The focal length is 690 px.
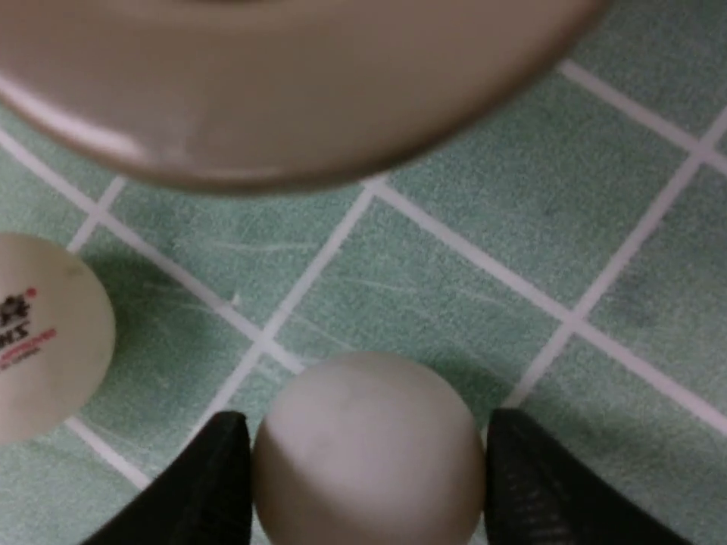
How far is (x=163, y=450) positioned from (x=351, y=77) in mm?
114

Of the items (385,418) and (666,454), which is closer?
(385,418)

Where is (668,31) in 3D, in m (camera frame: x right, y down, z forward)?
(0.058, -0.046, 0.135)

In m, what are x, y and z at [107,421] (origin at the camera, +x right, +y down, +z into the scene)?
(-0.055, 0.032, 0.147)

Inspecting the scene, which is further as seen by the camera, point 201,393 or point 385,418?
point 201,393

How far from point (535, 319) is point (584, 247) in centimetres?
1.7

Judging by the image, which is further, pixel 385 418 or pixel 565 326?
pixel 565 326

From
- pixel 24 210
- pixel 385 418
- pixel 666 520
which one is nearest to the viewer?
pixel 385 418

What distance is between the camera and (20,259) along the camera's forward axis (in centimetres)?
12.0

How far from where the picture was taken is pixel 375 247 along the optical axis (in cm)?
14.0

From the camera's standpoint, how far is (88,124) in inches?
2.12

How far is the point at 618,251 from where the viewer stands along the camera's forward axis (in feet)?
0.436

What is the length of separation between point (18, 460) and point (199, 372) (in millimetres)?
46

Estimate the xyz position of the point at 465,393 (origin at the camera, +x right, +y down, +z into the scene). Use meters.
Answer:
(0.020, 0.024, 0.136)

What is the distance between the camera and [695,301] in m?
0.130

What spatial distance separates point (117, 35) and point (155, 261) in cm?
9.7

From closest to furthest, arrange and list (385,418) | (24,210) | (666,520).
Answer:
(385,418) → (666,520) → (24,210)

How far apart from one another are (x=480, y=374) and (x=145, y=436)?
7.2 centimetres

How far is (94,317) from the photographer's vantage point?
0.126 meters

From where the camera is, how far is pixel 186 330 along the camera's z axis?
0.477 feet

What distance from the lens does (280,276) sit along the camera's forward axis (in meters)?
0.143

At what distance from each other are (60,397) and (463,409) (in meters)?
0.072

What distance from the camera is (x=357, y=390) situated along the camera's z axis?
10.7 centimetres
